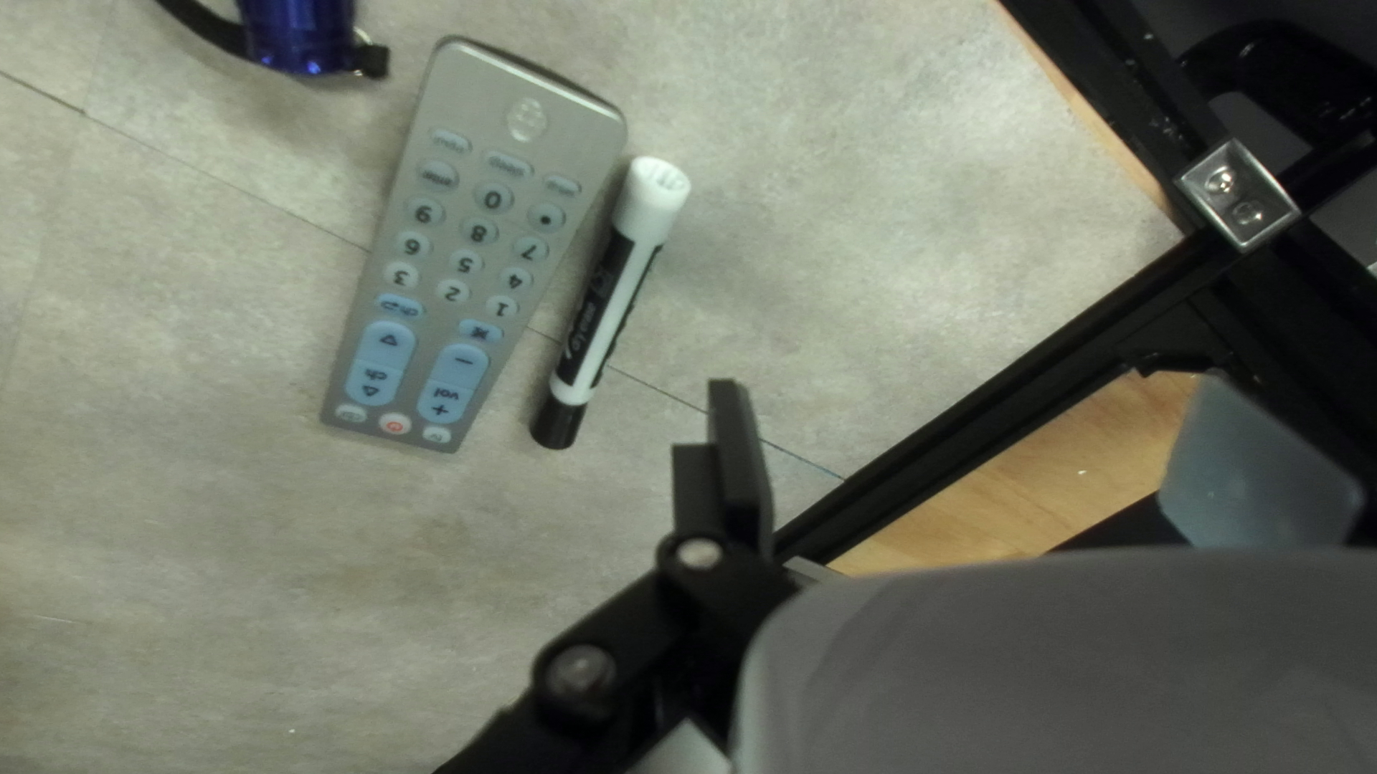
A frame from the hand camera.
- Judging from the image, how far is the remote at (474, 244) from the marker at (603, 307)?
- about 1.9 inches
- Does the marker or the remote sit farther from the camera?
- the marker
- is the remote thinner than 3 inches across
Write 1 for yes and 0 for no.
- 1
